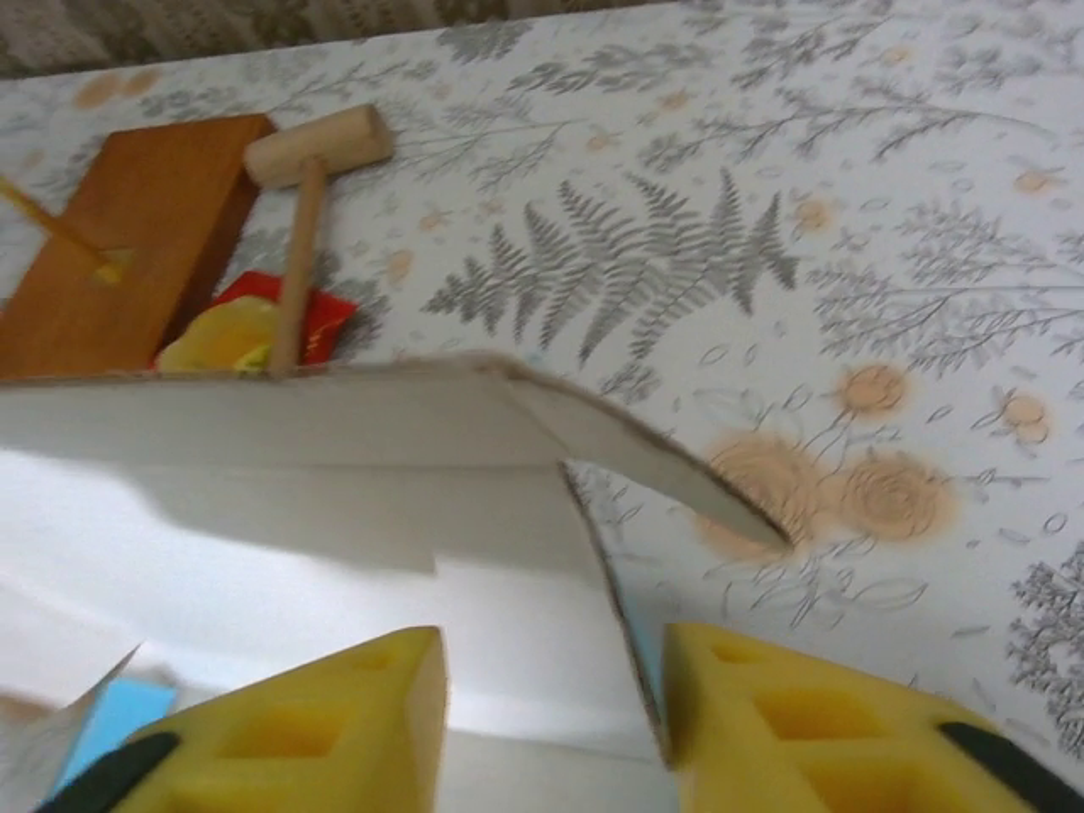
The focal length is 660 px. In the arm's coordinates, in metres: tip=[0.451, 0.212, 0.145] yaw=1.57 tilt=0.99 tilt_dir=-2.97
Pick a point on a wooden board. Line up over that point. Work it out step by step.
Wooden board: pixel (166, 193)
Where the gripper would land: (662, 726)
Gap right in the picture ≈ -0.239 m
Gap up in the picture ≈ 0.270 m
Picture right, in the arm's axes = (cos(yaw), sin(yaw)) = (cos(1.57), sin(1.57)) = (0.001, 1.000)
Picture up, in the arm's axes = (-sin(yaw), cos(yaw)) = (-1.000, 0.001)
Move = gap right × picture right + gap up × picture up = -0.239 × (0.001, 1.000) + 0.270 × (-1.000, 0.001) = (-0.270, -0.239) m
New position = tip + move = (0.451, 0.212) + (-0.270, -0.239) = (0.181, -0.027) m
Length of the move = √((-0.270)² + (-0.239)²) = 0.361 m
Lined up already (within 0.02 m)? 0.361 ≥ 0.02, so no
